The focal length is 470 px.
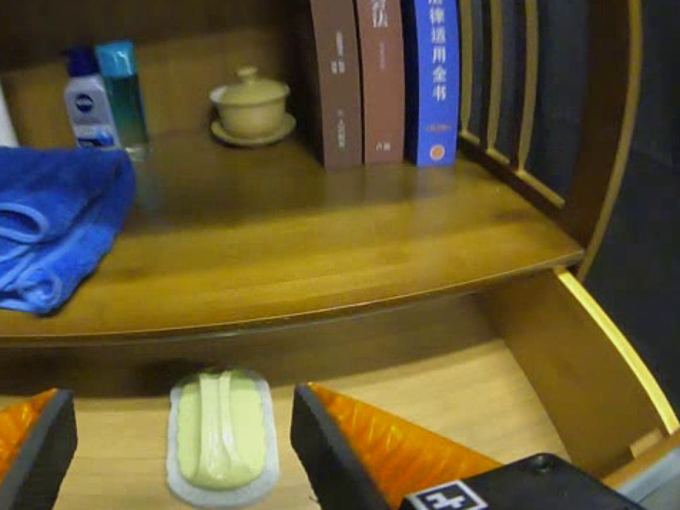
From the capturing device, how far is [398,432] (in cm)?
11.8

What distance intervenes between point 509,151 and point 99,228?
33.6cm

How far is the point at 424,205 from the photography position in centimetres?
36.1

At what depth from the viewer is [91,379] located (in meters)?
0.32

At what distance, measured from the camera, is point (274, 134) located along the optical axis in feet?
1.48

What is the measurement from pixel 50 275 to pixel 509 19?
0.42 meters

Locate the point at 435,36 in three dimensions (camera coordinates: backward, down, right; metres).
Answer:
(-0.342, -0.196, 0.092)

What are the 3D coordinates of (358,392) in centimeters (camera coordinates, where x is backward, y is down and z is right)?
(-33.7, 11.6, 2.0)

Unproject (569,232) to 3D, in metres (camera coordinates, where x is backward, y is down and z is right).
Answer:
(-0.318, -0.012, 0.175)

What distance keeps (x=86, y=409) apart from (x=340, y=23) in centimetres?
39.7

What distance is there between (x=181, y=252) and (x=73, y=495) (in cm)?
21.0

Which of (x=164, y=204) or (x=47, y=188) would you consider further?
(x=164, y=204)

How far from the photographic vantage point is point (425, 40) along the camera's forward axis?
34.3cm

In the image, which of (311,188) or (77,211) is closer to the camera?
(77,211)

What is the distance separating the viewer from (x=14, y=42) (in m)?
0.38

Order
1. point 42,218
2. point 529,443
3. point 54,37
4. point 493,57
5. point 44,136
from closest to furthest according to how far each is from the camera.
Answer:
point 42,218, point 529,443, point 493,57, point 54,37, point 44,136

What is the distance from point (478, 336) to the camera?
0.39 metres

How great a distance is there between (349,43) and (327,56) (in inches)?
0.91

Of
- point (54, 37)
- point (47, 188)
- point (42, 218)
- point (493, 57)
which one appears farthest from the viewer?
point (54, 37)

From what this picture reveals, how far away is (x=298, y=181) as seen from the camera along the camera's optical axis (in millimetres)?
396

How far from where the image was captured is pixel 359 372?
1.155ft

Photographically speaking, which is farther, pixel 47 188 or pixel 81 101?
pixel 81 101

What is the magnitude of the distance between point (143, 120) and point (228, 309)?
0.942 ft
